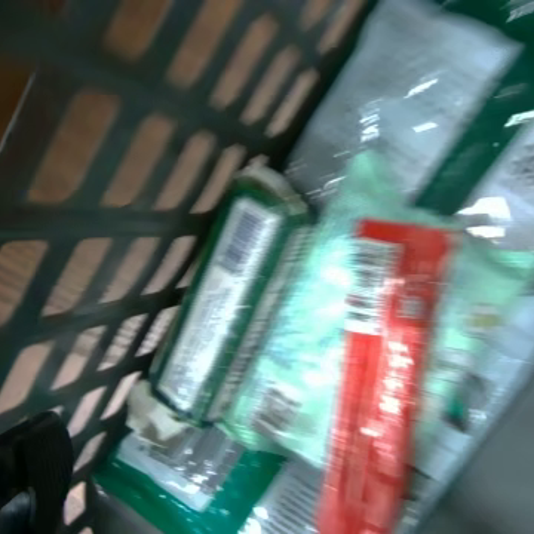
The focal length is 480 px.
Distance from the jaw tips to the red packet at <401, 251> along the approach axis?
(A) 4.0 centimetres
(B) 2.0 centimetres
(C) 7.9 centimetres
(C) 7.9 centimetres
to point at the red packet at <401, 251> how must the gripper move in left right and up down
(A) 2.7 centimetres left, 0.5 centimetres up
(B) 2.7 centimetres right, 0.5 centimetres up
(B) 2.7 centimetres right, 0.5 centimetres up
